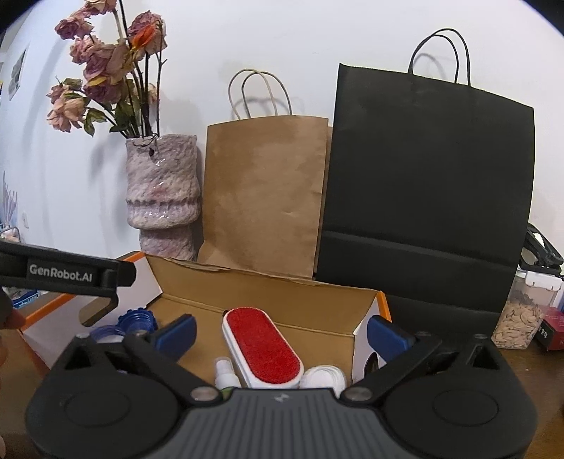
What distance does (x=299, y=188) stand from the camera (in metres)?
0.33

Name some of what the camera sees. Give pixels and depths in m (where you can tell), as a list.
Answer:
- black paper bag (427,184): 0.242 m
- round white plastic lid (324,378)
- small white spray bottle (225,372): 0.213 m

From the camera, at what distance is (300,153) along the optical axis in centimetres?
32.2

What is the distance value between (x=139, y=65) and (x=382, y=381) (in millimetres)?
440

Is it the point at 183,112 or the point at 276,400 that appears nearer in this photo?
the point at 276,400

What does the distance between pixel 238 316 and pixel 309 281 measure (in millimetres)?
90

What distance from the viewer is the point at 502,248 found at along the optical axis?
0.725 feet

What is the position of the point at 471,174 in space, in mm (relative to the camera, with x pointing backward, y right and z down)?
(-218, 202, -86)

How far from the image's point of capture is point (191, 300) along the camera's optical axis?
35.1 centimetres

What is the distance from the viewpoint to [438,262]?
0.26 metres

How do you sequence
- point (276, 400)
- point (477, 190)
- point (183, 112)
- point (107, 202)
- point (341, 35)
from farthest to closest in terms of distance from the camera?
point (107, 202) > point (183, 112) > point (341, 35) > point (477, 190) > point (276, 400)

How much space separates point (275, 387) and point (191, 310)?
7.34 inches

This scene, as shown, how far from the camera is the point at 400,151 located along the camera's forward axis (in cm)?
24.2

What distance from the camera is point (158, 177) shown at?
0.35 m

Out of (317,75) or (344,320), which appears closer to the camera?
(344,320)

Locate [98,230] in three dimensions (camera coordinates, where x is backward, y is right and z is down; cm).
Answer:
(-62.0, -53.7, -7.3)

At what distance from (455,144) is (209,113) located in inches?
15.45

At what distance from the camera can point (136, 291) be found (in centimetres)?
31.4
